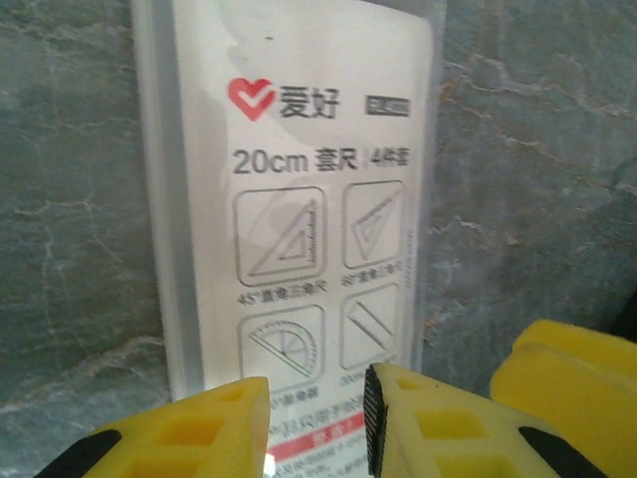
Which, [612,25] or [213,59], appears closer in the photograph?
[213,59]

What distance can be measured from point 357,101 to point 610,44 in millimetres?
148

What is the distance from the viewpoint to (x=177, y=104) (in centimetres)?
8.9

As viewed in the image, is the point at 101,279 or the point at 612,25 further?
the point at 612,25

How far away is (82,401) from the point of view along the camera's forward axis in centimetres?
9.2

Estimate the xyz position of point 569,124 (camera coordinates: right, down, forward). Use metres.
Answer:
(0.115, -0.052, 0.174)

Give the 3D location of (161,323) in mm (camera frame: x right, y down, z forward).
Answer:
(-38, 21, 98)

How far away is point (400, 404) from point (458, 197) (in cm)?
9.6

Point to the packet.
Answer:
(299, 179)

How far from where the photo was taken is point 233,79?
0.090m

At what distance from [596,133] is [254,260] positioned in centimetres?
18.4

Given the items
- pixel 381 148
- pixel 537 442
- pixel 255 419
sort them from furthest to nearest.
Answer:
1. pixel 381 148
2. pixel 255 419
3. pixel 537 442

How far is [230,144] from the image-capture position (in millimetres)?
92

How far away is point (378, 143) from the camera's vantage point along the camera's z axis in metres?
0.119

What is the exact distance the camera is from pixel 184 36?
0.283 ft

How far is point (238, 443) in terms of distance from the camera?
0.217 feet

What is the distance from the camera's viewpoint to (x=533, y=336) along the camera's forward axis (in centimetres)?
12.9

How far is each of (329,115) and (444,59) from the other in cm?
5.2
